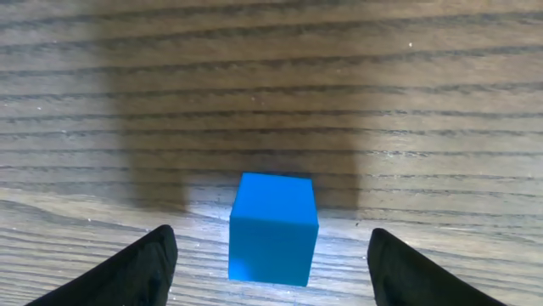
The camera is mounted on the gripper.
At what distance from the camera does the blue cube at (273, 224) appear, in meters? 0.081 meters.
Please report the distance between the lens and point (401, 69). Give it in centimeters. 8.6 centimeters.
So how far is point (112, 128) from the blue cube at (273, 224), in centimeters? 6.7 centimeters.
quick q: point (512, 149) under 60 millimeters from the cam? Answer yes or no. No.
